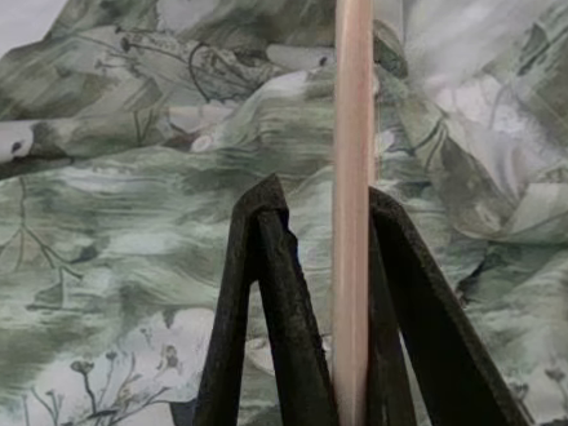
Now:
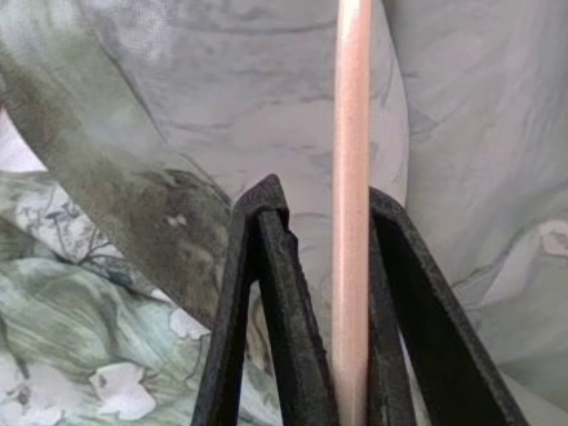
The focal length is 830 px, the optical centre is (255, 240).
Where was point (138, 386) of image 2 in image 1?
out of view
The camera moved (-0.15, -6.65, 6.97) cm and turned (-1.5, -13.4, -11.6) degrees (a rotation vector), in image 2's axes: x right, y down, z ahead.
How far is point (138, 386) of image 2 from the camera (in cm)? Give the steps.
Match in image 1: out of view, so can't triangulate
Depth ~ 38.8 cm
